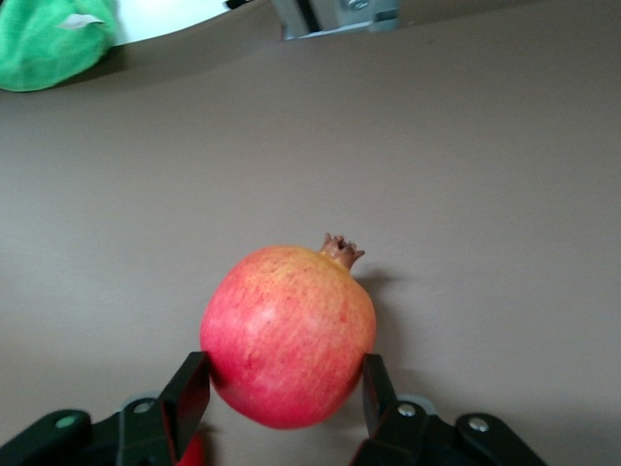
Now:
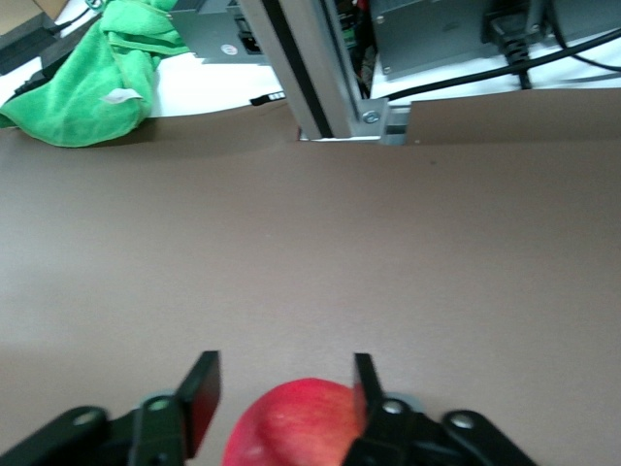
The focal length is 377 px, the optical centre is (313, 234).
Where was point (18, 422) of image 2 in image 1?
[43, 360]
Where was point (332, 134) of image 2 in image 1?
[319, 27]
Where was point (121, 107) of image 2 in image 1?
[81, 39]
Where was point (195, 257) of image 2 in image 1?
[192, 177]
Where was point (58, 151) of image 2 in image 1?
[22, 97]
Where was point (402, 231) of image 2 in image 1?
[405, 114]
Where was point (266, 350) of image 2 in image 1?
hidden
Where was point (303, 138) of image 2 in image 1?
[288, 37]
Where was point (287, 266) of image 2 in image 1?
[291, 168]
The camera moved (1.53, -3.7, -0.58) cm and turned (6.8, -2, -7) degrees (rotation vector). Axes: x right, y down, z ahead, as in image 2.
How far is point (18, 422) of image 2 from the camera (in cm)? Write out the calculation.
Match in image 1: (43, 360)
Lens distortion: small
Corrected for the turn = (43, 360) rotated by (-6.8, 2, 7) degrees = (35, 374)
Disparity in y = 374 − 422 = -48 px
Pixels from centre = 374 − 234 = 140 px
Depth = (focal length × move down − pixels from centre × move ahead) ÷ disparity = (377 × (-3.7) − 140 × (-0.58)) ÷ (-48) = (-1394.9 − (-81.2)) ÷ (-48) = -1313.7 ÷ (-48) = 27.4 cm
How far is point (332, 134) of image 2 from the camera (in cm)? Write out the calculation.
Match in image 1: (319, 27)
Lens distortion: small
Corrected for the turn = (319, 27) rotated by (-6.8, 2, 7) degrees = (353, 84)
Disparity in y = 84 − 134 = -50 px
Pixels from centre = 84 − 234 = -150 px
Depth = (focal length × move down − pixels from centre × move ahead) ÷ disparity = (377 × (-3.7) − (-150) × (-0.58)) ÷ (-50) = (-1394.9 − 87) ÷ (-50) = -1481.9 ÷ (-50) = 29.6 cm
